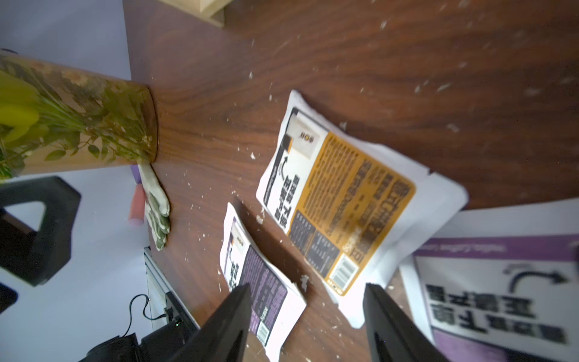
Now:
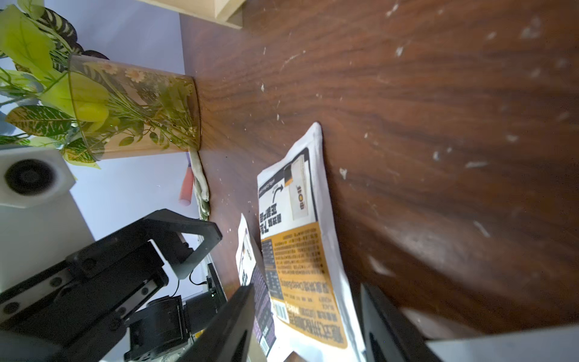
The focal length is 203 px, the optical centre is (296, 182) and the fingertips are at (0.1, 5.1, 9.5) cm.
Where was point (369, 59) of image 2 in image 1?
[360, 33]
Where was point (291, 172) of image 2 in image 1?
[289, 136]
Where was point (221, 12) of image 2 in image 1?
[207, 8]
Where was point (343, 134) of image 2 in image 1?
[341, 94]
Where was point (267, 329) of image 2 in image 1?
[266, 310]
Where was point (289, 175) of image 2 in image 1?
[288, 140]
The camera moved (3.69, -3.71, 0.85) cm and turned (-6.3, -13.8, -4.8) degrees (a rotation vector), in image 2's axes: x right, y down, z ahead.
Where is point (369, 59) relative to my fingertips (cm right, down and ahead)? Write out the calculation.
Same point in image 1: (360, 33)
Lens distortion: small
With the camera's turn undone = (360, 33) rotated by (6.3, 13.8, 4.8) degrees = (447, -19)
Shift in x = 447 - 369 = 78 px
Pixels from centre = 447 - 296 = 151 px
Depth = (focal length * move right - pixels from centre * move ahead) / shift = (203 * 3.69 - 151 * 0.85) / 78 = (749.07 - 128.35) / 78 = 620.72 / 78 = 8.0 cm
Right of the camera ≈ 2.8 cm
Down from the camera ≈ -4.5 cm
Offset = (right, down, depth) - fingertips = (2.8, -4.5, 8.0) - (0.1, 5.1, 9.5) = (2.7, -9.6, -1.5) cm
Would closing now pinch that exact spot? no
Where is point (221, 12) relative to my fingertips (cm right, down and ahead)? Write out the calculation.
Same point in image 1: (207, 8)
Lens distortion: small
With the camera's turn undone = (207, 8) rotated by (6.3, 13.8, 4.8) degrees = (270, -26)
Shift in x = 270 - 221 = 49 px
Pixels from centre = 270 - 296 = -26 px
Depth = (focal length * move right - pixels from centre * move ahead) / shift = (203 * 3.69 - (-26) * 0.85) / 49 = (749.07 - (-22.1)) / 49 = 771.17 / 49 = 15.7 cm
Right of the camera ≈ -5.9 cm
Down from the camera ≈ -12.3 cm
Offset = (right, down, depth) - fingertips = (-5.9, -12.3, 15.7) - (0.1, 5.1, 9.5) = (-6.0, -17.4, 6.2) cm
Would closing now pinch that exact spot? no
